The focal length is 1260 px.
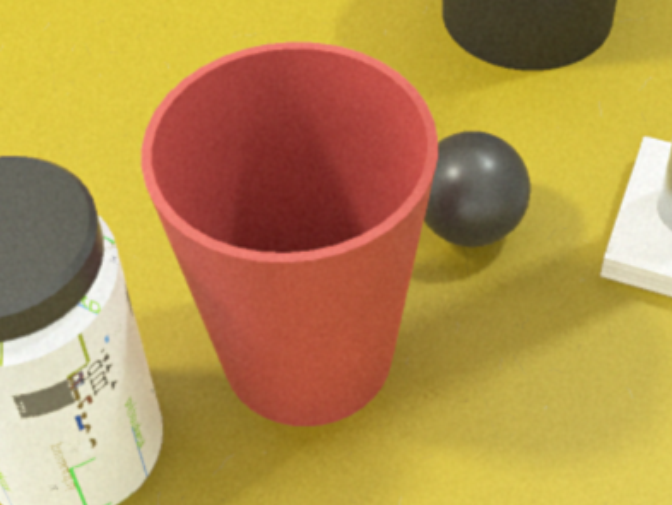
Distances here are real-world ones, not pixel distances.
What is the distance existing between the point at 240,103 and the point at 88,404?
0.106m

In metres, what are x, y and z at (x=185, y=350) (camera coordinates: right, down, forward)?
(-0.054, 0.035, 0.453)

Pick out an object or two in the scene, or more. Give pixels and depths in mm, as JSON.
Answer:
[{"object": "cup", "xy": [291, 189], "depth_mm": 431}, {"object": "ball", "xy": [477, 189], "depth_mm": 445}, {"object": "jar", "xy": [29, 334], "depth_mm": 331}]

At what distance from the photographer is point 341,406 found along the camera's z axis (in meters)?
0.424

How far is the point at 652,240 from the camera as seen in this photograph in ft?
1.500

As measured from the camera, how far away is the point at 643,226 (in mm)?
461

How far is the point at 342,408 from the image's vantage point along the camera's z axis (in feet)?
1.398

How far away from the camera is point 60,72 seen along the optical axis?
54.2 cm

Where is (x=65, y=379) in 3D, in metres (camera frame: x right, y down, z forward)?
(-0.074, 0.035, 0.348)

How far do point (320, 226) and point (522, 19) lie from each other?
0.136 m

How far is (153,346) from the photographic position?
45.4cm

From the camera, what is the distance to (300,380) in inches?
15.81

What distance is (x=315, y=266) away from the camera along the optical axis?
342mm
